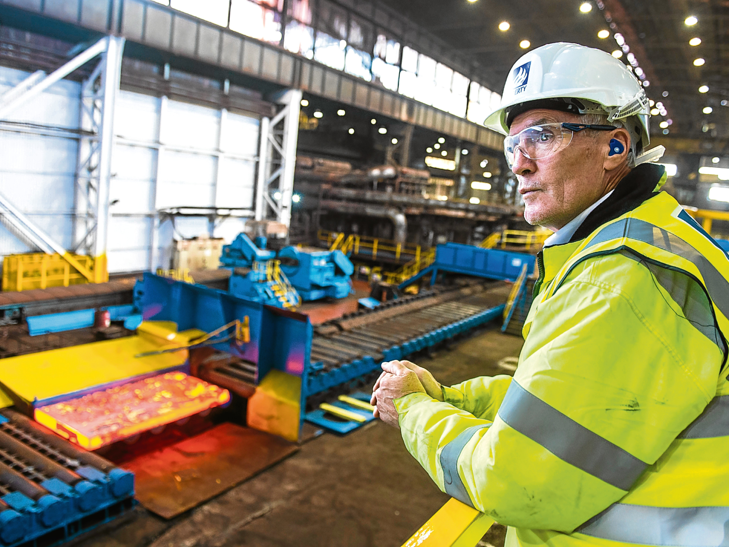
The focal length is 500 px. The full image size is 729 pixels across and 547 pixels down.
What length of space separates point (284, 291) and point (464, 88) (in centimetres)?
1718

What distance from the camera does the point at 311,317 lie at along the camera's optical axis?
561 inches

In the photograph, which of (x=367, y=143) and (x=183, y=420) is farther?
(x=367, y=143)

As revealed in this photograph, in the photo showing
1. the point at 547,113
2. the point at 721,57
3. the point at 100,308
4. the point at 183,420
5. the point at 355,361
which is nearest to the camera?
the point at 547,113

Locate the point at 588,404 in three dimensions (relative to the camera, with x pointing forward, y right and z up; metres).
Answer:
(0.92, 0.41, -0.24)

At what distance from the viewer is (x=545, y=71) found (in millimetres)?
1451

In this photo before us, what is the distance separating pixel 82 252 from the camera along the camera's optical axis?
12.6m

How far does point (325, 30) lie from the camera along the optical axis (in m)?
18.0

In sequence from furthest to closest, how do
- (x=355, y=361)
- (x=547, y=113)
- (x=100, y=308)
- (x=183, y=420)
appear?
(x=100, y=308) > (x=355, y=361) > (x=183, y=420) > (x=547, y=113)

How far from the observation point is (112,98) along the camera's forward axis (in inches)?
471

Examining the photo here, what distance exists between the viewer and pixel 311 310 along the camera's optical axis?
1465 cm

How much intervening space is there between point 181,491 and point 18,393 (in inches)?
79.7

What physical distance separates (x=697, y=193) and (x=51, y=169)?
120 feet

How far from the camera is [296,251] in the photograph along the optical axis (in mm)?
15142

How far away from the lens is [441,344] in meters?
11.3

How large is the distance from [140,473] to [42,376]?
5.14 ft

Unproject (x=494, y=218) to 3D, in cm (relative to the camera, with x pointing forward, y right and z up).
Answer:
(2427, 626, 265)

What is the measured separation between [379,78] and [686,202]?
24402 millimetres

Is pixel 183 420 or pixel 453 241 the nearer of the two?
pixel 183 420

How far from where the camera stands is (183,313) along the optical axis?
6769mm

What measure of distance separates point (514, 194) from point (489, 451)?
33.3m

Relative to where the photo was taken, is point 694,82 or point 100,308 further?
point 694,82

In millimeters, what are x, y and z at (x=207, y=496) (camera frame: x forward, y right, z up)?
(5067, -1600, -2262)
